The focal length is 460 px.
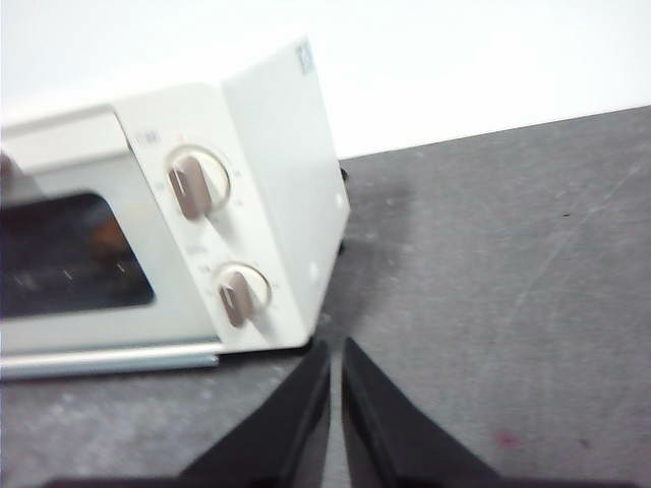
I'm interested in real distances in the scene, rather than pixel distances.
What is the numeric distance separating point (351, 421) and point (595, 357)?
0.24 m

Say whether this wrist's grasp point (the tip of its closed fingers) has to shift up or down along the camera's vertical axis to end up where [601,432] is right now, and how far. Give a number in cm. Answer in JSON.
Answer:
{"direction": "down", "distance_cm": 6.8}

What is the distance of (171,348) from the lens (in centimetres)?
33.2

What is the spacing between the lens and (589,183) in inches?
18.27

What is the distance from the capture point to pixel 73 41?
0.67 meters

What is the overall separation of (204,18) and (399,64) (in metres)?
0.27

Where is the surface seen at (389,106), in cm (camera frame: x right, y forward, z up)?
(8.0, 66.2, 19.7)

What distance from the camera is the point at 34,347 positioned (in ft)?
1.18

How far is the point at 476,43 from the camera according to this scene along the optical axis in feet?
1.99

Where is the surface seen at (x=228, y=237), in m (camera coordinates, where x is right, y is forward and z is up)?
(-0.062, 0.272, 0.003)

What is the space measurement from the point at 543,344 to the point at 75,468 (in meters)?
0.31

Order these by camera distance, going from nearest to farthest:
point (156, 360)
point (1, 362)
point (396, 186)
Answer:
point (156, 360) < point (1, 362) < point (396, 186)

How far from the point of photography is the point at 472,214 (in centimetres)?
46.8

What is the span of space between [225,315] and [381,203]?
0.28 meters

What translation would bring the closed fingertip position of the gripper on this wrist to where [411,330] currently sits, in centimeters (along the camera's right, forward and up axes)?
(5.6, 21.2, -3.5)

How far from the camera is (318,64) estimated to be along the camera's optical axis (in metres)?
0.65

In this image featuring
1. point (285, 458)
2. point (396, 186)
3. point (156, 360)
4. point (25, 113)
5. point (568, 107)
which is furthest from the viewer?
point (568, 107)

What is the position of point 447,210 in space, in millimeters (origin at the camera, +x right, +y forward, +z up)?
(120, 485, 34)

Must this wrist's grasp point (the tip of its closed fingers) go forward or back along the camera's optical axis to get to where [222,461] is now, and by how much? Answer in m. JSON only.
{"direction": "back", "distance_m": 0.054}

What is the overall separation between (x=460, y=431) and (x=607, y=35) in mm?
566

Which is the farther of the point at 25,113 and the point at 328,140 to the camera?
the point at 328,140

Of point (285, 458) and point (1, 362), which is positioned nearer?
point (285, 458)

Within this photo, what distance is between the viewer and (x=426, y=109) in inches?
25.89

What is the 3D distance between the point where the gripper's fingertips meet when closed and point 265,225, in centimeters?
15.2

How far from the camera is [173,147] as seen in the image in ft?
0.82

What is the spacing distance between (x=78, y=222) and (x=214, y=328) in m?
0.11

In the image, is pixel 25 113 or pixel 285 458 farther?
pixel 25 113
